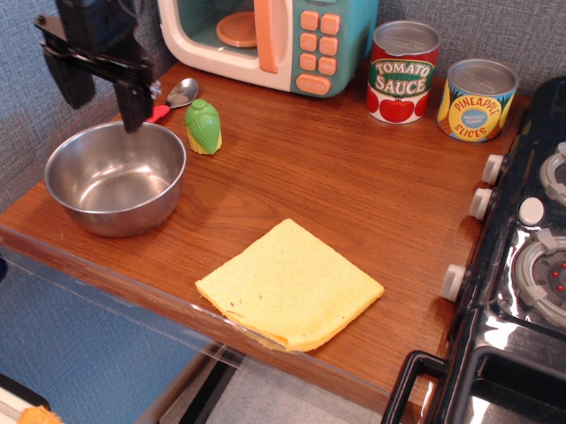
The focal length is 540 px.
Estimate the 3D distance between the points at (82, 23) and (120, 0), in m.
0.033
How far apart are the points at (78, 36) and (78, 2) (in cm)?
2.9
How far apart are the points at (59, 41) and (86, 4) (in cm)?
6.6
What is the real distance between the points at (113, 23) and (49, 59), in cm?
6.3
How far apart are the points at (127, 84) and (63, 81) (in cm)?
6.9
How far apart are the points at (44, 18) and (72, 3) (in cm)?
6.3
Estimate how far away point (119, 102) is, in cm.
39.0
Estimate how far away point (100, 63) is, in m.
0.392
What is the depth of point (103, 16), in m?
0.360
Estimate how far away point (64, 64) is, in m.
0.397
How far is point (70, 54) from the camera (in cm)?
39.7
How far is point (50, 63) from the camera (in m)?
0.398
